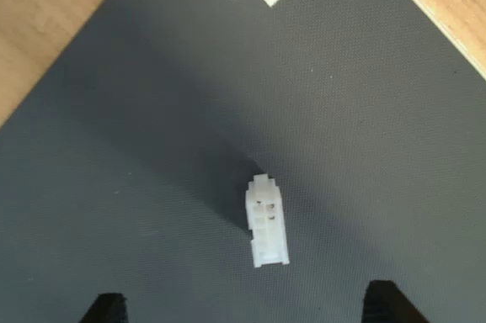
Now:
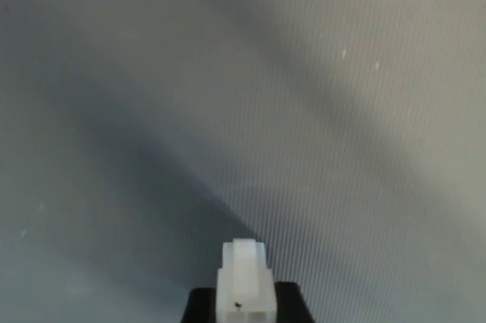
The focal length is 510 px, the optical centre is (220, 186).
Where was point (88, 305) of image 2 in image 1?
[153, 243]
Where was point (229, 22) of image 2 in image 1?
[241, 60]
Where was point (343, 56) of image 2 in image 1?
[306, 78]
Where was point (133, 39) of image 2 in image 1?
[187, 71]
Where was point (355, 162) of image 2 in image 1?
[317, 141]
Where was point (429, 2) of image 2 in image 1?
[352, 47]
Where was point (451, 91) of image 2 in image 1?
[370, 96]
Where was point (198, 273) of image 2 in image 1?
[224, 218]
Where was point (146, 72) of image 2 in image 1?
[193, 90]
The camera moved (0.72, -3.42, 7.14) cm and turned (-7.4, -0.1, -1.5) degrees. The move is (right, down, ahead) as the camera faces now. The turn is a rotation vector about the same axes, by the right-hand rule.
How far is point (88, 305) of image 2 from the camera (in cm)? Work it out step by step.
Match in image 1: (153, 243)
Lens distortion: small
Corrected for the turn = (153, 243) rotated by (7.4, 0.1, 1.5) degrees = (154, 175)
Parallax in y = 175 - 305 = -130 px
Pixels from centre = 175 - 186 = -11 px
Depth = (focal length · move down - pixels from centre · move ahead) / parallax = (510 · (-3.42) - (-11) · 7.14) / (-130) = (-1744.2 - (-78.54)) / (-130) = -1665.66 / (-130) = 12.8 cm
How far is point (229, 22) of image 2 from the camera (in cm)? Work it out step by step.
Match in image 1: (241, 60)
Lens distortion: small
Corrected for the turn = (241, 60) rotated by (7.4, 0.1, 1.5) degrees = (247, -12)
Parallax in y = -12 - 22 = -34 px
Pixels from centre = -12 - 186 = -198 px
Depth = (focal length · move down - pixels from centre · move ahead) / parallax = (510 · (-3.42) - (-198) · 7.14) / (-34) = (-1744.2 - (-1413.72)) / (-34) = -330.48 / (-34) = 9.7 cm
